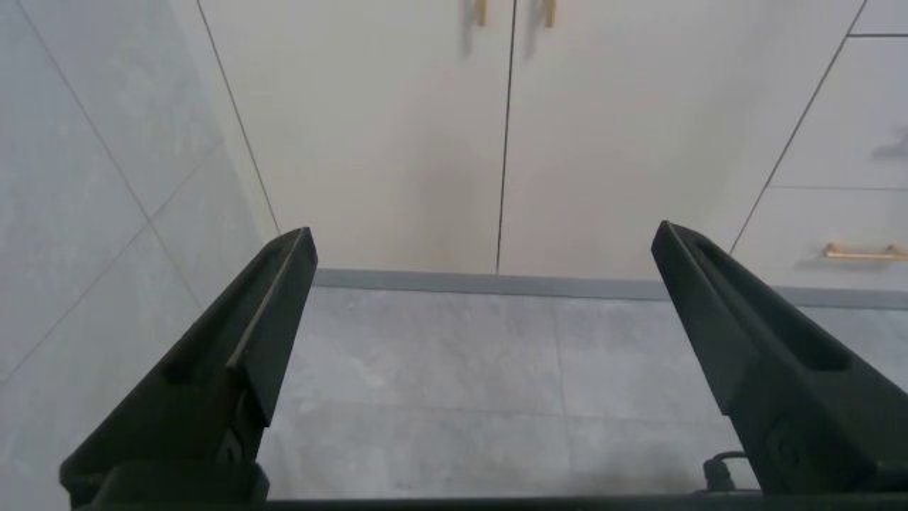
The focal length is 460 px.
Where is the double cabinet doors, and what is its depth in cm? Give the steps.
Pixel: (495, 128)
Endpoints: (250, 139), (786, 139)
Span in pixels = 786 - 250 = 536 px
Physical span ≈ 79.5 cm
Distance = focal length × physical span / span in pixels = 460 × 79.5 / 536 = 68.2 cm
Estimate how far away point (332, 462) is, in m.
0.720
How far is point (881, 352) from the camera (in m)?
0.890
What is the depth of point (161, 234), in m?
0.566
